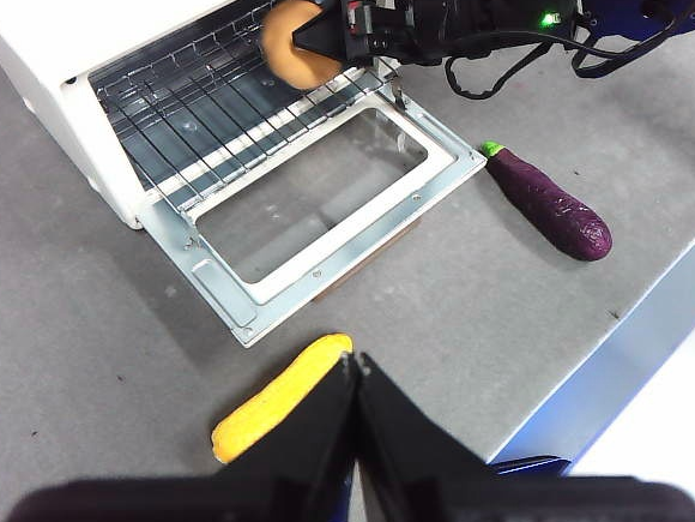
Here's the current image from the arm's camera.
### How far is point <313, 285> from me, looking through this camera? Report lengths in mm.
448 mm

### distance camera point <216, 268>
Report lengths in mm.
456 mm

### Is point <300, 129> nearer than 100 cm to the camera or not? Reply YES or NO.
YES

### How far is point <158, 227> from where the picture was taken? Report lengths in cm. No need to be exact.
48 cm

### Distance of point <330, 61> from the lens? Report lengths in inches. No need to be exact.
19 in

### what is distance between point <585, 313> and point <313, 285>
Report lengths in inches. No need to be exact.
10 in

